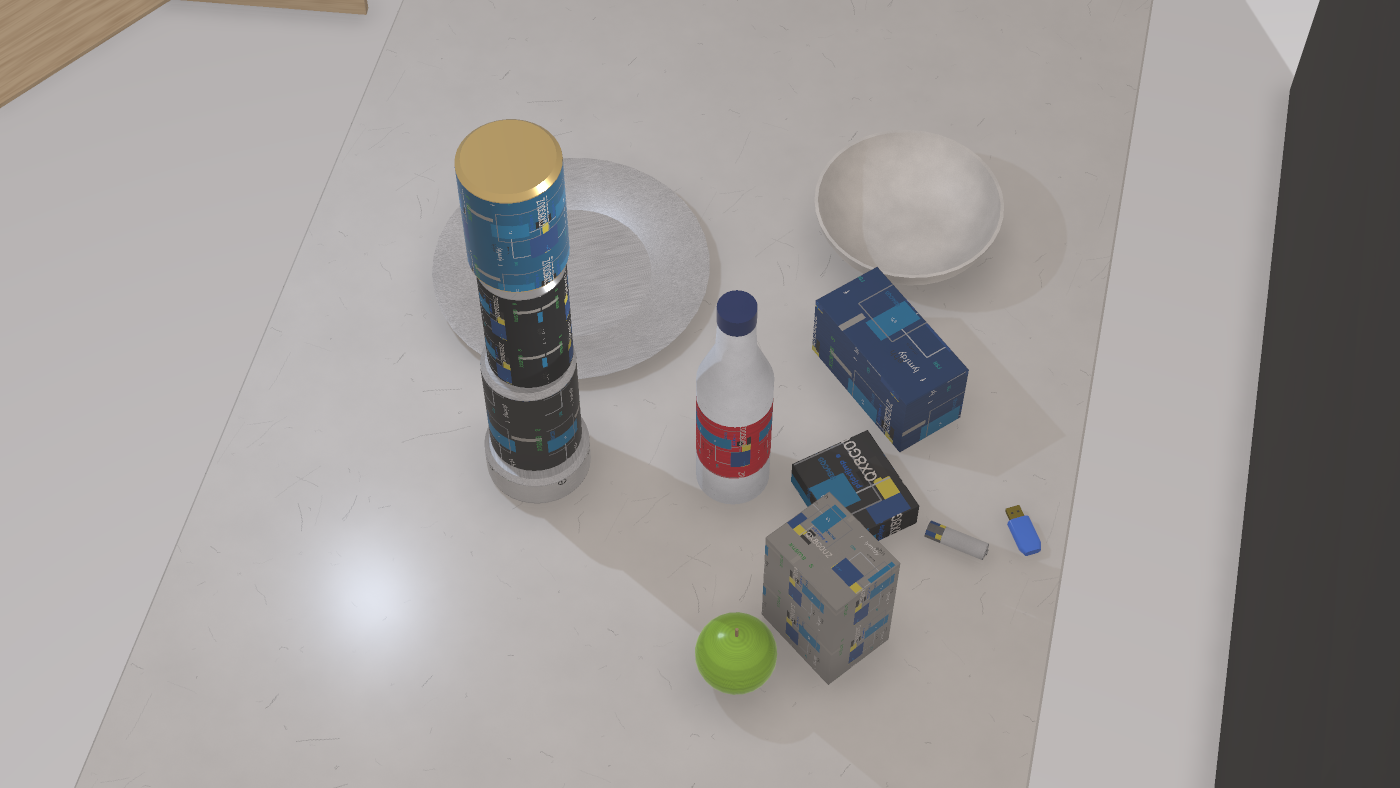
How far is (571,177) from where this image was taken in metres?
1.966

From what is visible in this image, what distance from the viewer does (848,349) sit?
1808mm

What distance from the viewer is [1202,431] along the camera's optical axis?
9.120ft

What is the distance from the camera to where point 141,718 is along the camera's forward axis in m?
1.685

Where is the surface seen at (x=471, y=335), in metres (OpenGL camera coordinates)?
(-0.193, 0.049, -1.868)

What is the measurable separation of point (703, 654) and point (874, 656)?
142mm

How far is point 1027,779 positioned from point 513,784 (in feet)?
1.265

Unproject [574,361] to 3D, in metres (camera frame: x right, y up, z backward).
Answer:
(-0.096, 0.025, -1.697)

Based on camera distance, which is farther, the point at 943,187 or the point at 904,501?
the point at 943,187

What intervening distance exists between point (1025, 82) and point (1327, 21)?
94.3cm

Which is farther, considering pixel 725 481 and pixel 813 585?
pixel 725 481

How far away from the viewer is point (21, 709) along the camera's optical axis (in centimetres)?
256.3

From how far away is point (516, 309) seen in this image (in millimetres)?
1590

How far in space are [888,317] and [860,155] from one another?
206 mm

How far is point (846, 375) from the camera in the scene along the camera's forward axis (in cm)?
183.8

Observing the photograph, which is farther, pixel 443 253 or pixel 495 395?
pixel 443 253

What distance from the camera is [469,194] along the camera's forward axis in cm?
149.7
